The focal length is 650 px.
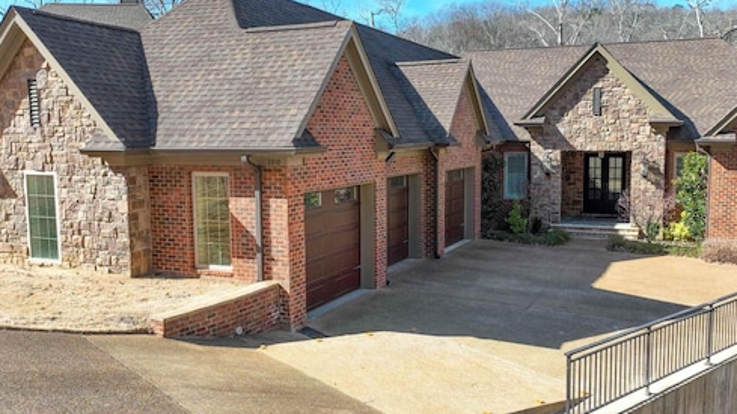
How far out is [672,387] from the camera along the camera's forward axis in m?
8.33

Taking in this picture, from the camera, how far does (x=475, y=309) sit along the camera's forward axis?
1213 cm

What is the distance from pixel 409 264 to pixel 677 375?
8.22m

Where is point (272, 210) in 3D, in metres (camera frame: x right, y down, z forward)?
(-1.56, 0.05, 10.74)

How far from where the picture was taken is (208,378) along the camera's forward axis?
7.60 m

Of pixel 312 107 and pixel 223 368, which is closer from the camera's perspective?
pixel 223 368

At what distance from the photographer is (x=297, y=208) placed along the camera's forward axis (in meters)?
10.8

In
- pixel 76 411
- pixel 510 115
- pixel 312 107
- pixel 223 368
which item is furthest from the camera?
pixel 510 115

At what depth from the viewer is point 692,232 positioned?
18.6m

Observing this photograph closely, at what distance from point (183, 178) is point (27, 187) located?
3.31m

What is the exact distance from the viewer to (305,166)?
11041mm

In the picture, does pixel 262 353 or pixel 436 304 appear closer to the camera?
pixel 262 353

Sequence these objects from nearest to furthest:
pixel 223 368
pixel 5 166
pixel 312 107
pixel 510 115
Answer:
pixel 223 368
pixel 312 107
pixel 5 166
pixel 510 115

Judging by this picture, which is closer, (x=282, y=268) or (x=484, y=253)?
(x=282, y=268)

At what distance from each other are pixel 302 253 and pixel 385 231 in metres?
3.27

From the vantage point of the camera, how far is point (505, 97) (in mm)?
24050

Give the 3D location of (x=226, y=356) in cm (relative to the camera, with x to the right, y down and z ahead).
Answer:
(-185, 196, 870)

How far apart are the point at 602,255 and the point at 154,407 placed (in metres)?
14.3

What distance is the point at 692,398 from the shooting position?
8.67 m

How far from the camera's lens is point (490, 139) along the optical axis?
20365 millimetres

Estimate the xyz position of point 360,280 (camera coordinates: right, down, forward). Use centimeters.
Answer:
(-15, 153, 1359)

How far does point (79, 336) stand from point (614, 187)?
62.8 ft

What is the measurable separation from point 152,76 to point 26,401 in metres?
8.04
